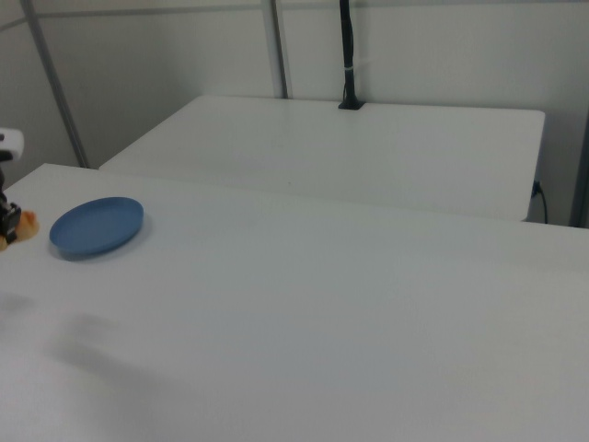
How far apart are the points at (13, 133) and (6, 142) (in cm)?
2.9
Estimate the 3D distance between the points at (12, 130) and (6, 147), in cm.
5.7
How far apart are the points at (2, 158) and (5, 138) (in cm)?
3.6
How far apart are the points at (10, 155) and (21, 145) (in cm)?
2.9
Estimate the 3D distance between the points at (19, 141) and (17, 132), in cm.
2.8
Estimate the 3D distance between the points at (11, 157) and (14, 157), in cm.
0.4
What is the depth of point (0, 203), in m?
0.98
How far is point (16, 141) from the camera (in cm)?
93.9
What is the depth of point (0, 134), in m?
0.94
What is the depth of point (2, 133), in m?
0.94
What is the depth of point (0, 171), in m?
0.97
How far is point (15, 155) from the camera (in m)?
0.93
